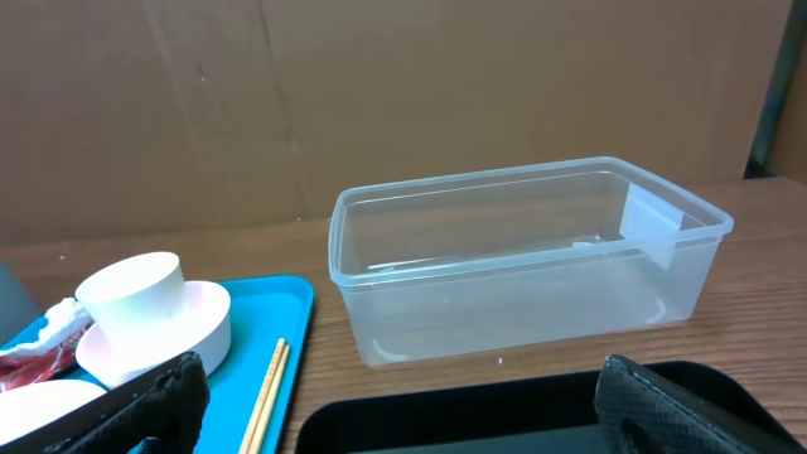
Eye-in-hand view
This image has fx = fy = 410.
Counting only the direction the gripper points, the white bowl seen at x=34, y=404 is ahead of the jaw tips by 16.1 centimetres.
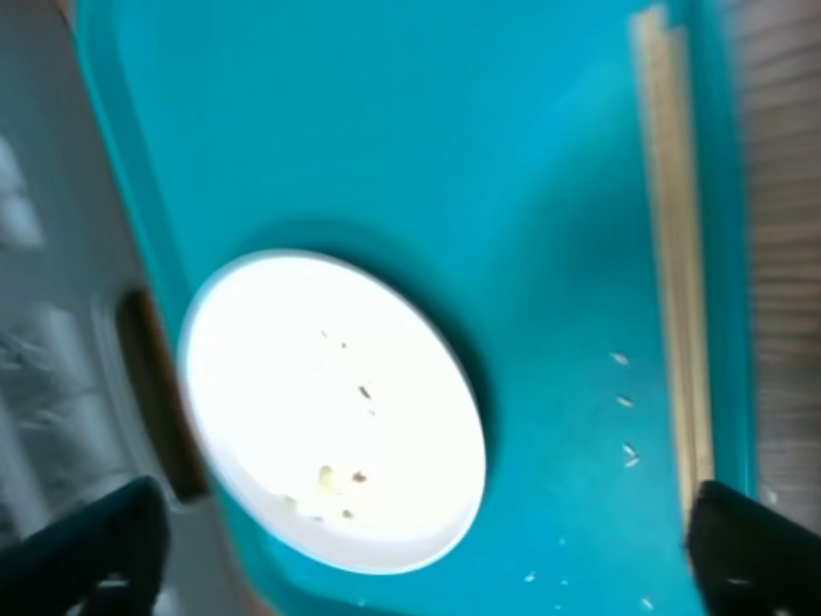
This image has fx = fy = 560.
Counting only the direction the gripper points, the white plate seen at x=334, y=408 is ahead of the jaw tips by 19.1 centimetres.
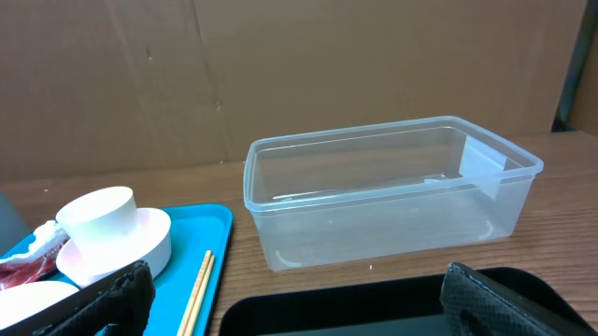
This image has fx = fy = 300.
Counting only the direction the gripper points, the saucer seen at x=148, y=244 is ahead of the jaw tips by 21.3 centimetres.
